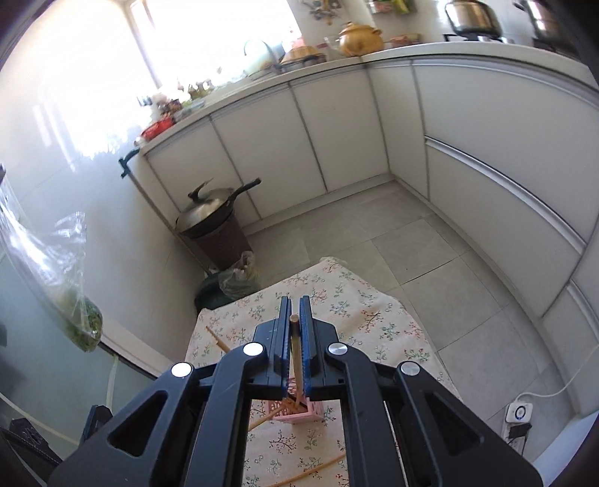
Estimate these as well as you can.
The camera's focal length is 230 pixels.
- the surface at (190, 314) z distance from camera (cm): 95
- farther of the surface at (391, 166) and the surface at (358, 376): surface at (391, 166)
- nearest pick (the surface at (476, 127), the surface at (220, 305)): surface at (476, 127)
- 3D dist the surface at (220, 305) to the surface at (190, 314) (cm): 15
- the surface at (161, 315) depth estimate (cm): 76
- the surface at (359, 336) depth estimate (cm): 46
